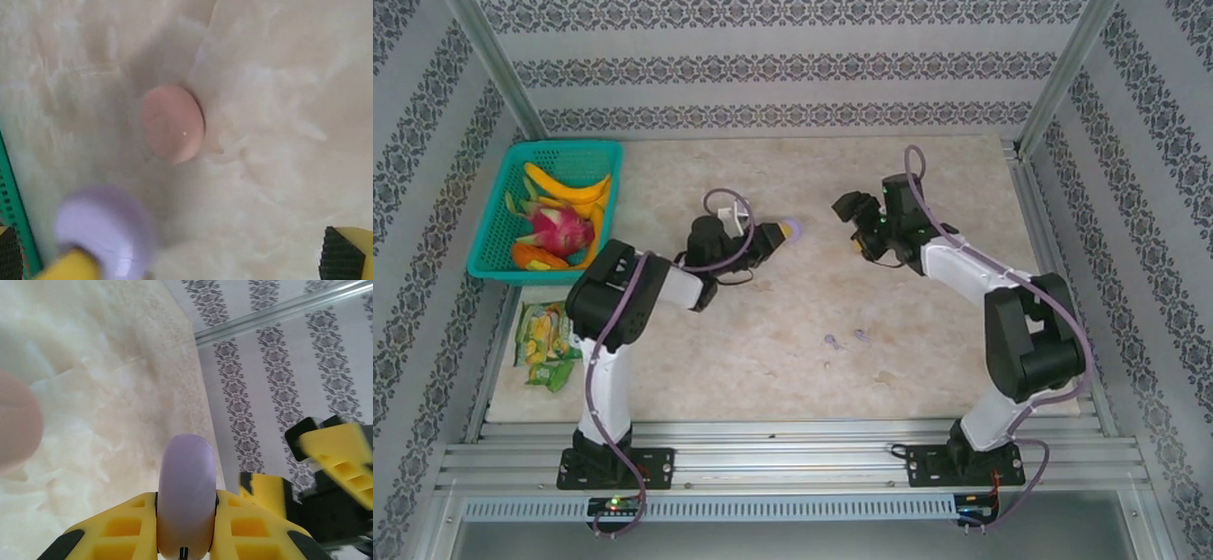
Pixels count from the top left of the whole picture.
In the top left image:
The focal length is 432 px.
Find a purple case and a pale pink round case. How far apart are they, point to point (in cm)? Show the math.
Purple case: at (107, 233), depth ≈ 17.9 cm
Pale pink round case: at (172, 122), depth ≈ 25.5 cm
Gap in the image plane ≈ 4.8 cm
Depth gap = 25.5 − 17.9 = 7.6 cm
Total distance = √(gap in the image plane² + depth gap²) = √(4.8² + 7.6²) = 9.0 cm
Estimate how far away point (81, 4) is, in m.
0.356
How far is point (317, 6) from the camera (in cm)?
19.1
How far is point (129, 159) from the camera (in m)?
0.338
